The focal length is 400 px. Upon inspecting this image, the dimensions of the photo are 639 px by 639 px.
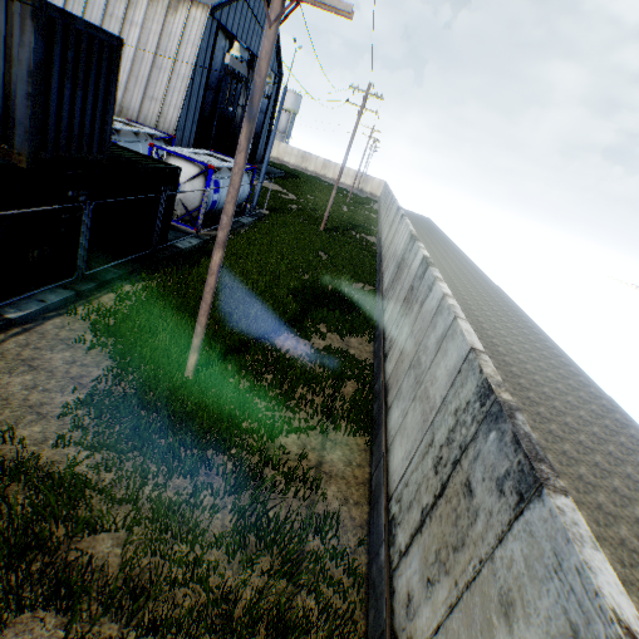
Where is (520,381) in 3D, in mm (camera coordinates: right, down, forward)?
(7910, 2410, 15619)

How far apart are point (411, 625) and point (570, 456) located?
968 cm

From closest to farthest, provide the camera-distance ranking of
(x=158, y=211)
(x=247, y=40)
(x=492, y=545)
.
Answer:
(x=492, y=545) → (x=158, y=211) → (x=247, y=40)

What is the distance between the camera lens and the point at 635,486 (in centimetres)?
1120

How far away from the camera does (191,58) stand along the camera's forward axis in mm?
29164

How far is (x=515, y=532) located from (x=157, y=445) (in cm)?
558

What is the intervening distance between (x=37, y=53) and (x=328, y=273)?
13457 mm

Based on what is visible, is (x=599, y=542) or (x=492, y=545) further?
(x=599, y=542)

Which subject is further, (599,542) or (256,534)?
(599,542)

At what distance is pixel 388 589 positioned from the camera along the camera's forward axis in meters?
5.16

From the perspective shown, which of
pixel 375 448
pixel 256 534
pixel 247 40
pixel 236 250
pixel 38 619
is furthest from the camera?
pixel 247 40

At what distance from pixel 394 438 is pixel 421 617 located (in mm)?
3366

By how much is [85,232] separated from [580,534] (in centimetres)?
1160

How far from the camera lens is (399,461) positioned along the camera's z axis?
6.59 metres

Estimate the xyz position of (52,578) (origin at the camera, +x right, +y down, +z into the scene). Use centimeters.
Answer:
(-306, 296, 472)

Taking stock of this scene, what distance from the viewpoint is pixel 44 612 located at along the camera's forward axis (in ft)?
14.9

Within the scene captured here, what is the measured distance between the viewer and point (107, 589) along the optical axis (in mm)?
4938

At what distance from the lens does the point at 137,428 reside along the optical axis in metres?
7.26

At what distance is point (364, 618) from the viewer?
558cm

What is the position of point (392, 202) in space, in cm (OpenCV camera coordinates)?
(585, -932, 3179)

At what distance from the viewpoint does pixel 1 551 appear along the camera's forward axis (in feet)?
15.8

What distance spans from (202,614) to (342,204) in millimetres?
47815

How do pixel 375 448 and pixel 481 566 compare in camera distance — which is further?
pixel 375 448
